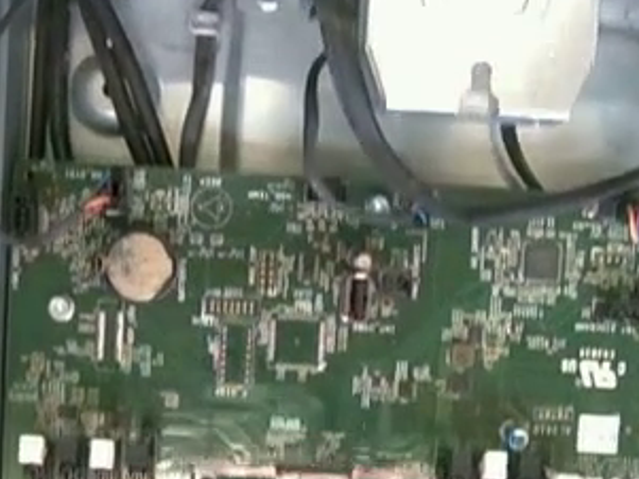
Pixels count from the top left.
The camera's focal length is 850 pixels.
What distance separates point x=497, y=200 from the camera? Answer: 26.4 cm
What is the true 3D distance from point x=376, y=410 to point x=497, y=200? Answer: 7.5 cm
What is the true 3D distance from point x=168, y=191 to point x=158, y=471? Answer: 8.7 cm
